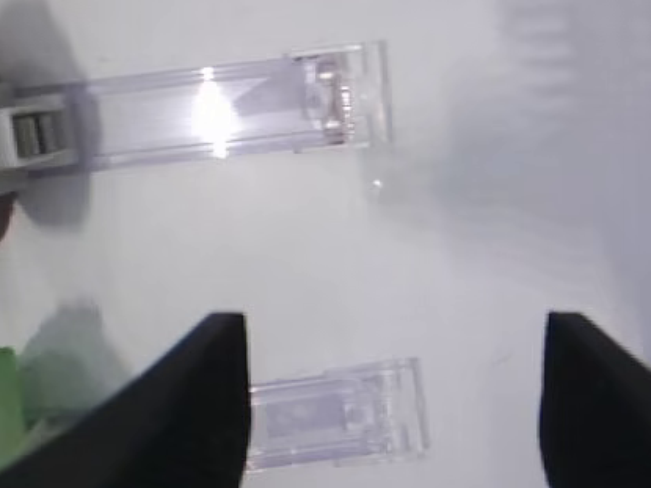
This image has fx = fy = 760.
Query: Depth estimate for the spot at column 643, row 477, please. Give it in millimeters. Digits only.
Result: 78
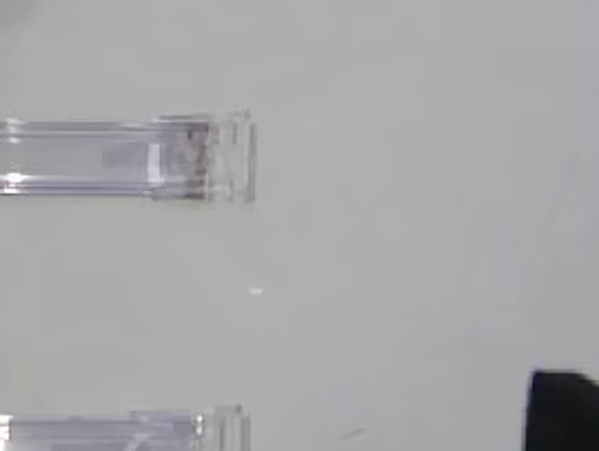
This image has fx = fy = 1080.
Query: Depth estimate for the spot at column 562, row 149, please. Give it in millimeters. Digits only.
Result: 417
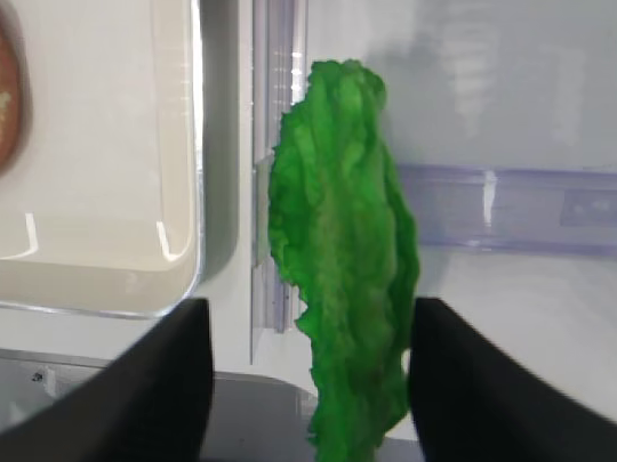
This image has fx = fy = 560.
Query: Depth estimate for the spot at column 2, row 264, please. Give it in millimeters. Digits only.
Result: 253
